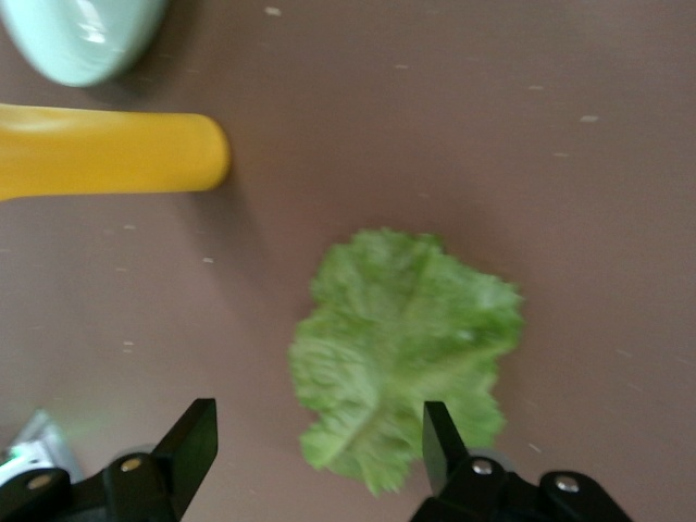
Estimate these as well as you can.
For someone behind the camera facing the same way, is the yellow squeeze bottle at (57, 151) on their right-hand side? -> no
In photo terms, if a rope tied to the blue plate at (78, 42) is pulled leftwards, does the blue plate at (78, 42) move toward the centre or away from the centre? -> away from the centre
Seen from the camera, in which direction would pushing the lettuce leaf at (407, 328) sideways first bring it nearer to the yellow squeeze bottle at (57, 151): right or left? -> left
